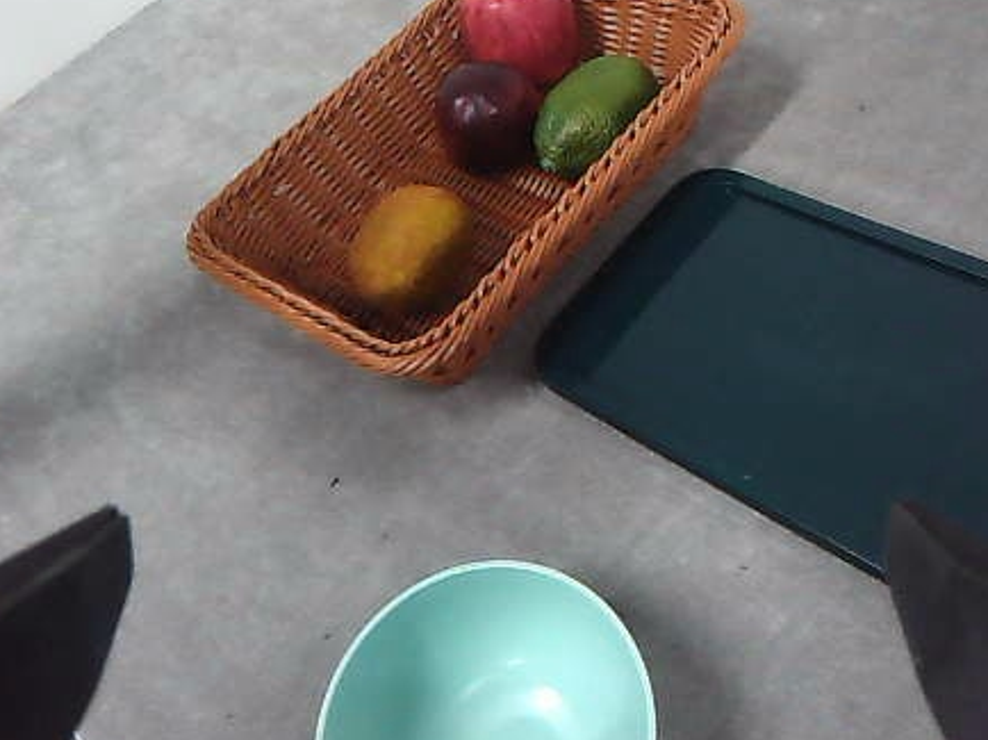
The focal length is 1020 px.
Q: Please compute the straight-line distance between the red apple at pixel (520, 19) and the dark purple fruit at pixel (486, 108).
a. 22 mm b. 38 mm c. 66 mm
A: c
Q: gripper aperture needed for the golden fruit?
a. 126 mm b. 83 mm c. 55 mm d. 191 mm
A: c
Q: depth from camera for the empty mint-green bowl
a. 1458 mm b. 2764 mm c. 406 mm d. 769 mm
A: c
